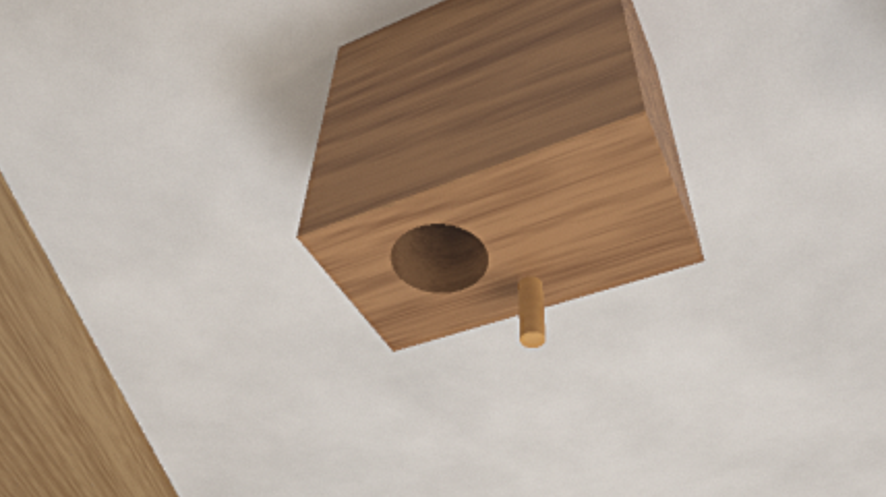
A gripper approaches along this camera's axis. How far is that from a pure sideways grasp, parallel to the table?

45°

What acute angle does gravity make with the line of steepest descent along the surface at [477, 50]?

0°

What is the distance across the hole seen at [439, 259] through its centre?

2.2 cm

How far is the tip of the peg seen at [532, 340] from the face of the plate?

1.6 cm

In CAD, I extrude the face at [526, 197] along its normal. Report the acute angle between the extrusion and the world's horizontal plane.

90°

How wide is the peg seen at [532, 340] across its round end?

0.6 cm

